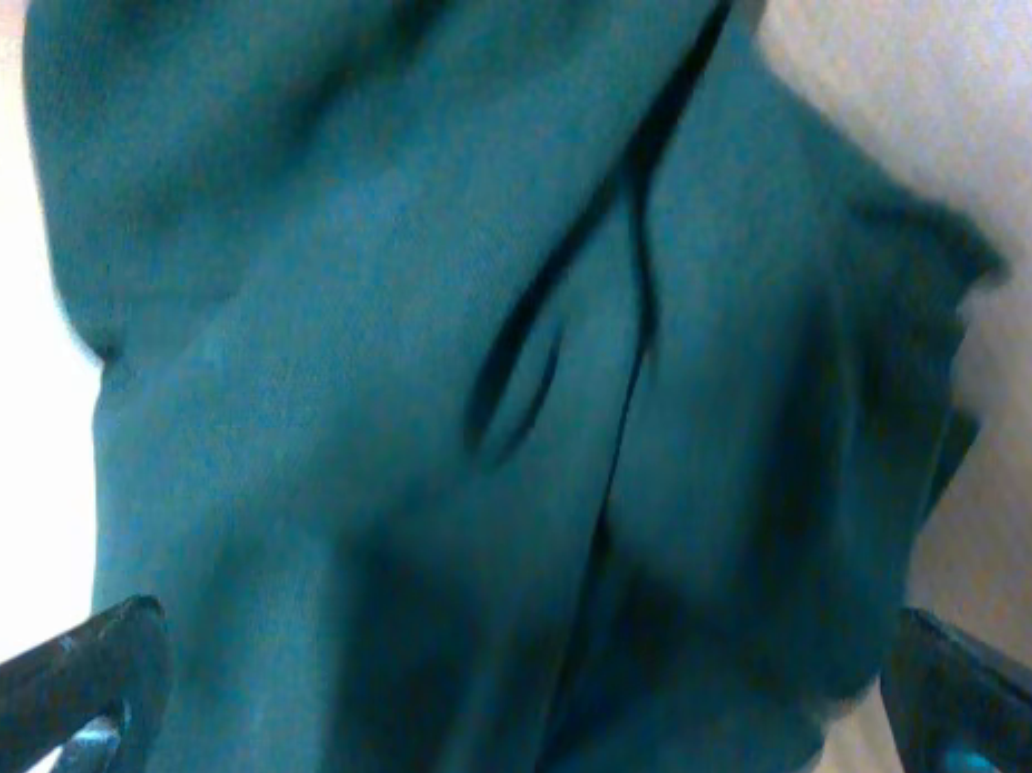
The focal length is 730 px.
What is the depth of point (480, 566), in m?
0.137
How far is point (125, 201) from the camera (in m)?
0.143
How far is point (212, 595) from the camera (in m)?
0.135
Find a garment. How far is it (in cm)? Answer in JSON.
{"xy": [547, 509], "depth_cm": 13.8}
